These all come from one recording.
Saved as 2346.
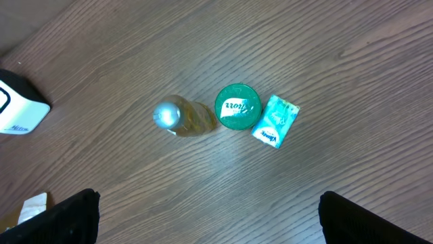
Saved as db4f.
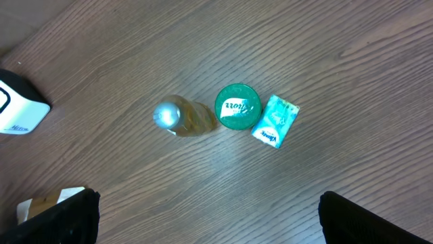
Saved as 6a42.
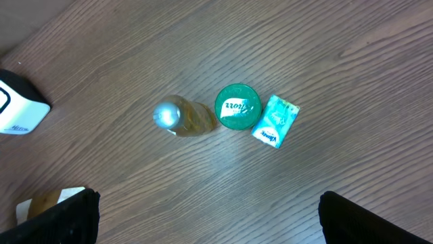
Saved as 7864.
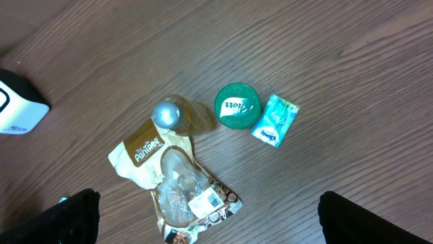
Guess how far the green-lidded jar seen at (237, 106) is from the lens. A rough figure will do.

I'd say 30 centimeters.

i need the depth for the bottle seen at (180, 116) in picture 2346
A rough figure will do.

It's about 24 centimeters away.

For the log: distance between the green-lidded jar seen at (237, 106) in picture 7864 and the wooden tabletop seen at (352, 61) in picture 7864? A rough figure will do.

I'd say 22 centimeters.

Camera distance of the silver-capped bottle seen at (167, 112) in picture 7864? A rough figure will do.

Depth: 24 centimeters.

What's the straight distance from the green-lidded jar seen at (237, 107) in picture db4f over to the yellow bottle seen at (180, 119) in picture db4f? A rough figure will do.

9 centimeters or so.

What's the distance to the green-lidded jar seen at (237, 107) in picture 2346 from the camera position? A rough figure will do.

30 centimeters, roughly.

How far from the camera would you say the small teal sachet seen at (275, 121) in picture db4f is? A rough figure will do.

35 centimeters from the camera.

